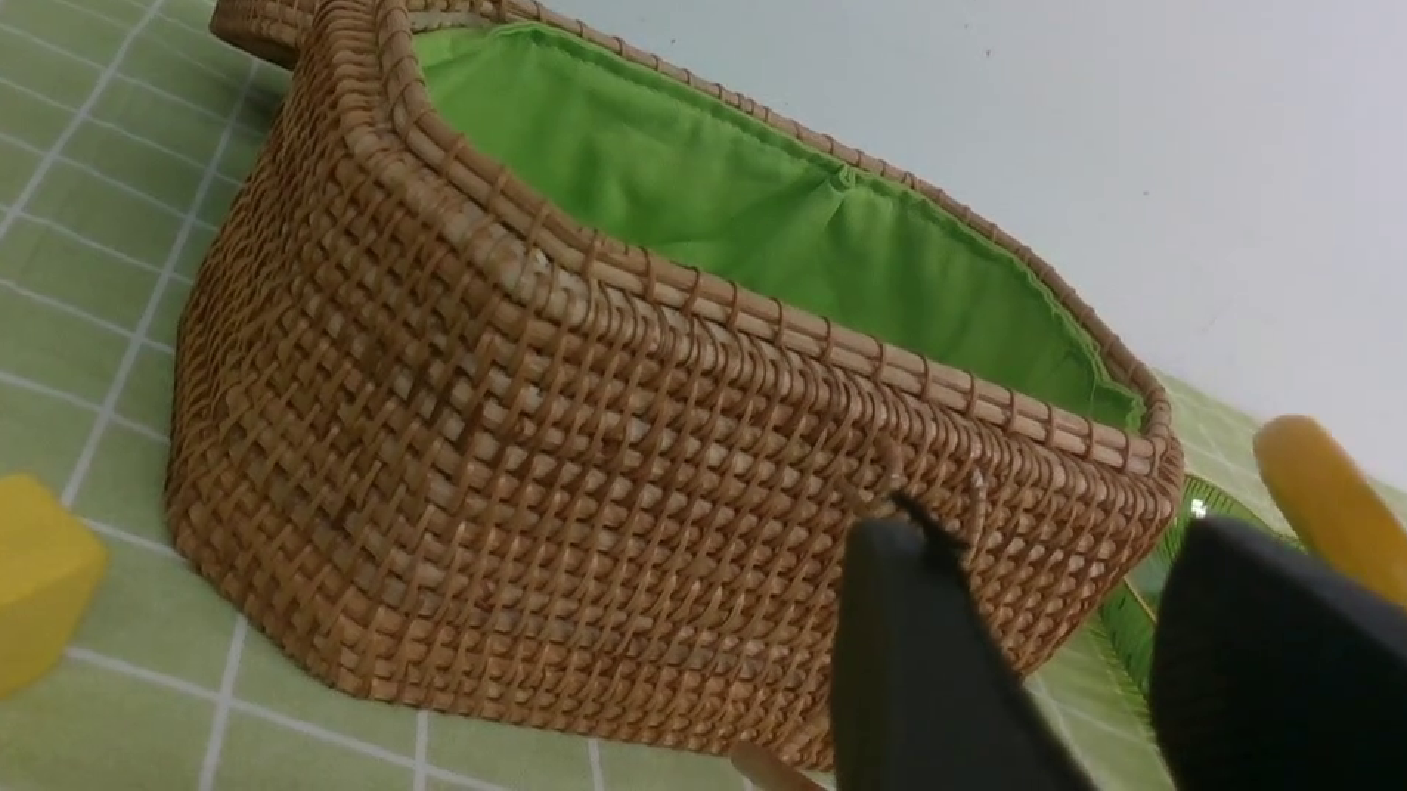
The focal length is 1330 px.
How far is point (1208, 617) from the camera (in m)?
0.11
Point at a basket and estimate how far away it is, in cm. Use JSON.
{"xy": [617, 467], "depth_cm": 29.1}
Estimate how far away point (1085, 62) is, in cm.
75.4
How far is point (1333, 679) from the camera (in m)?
0.09
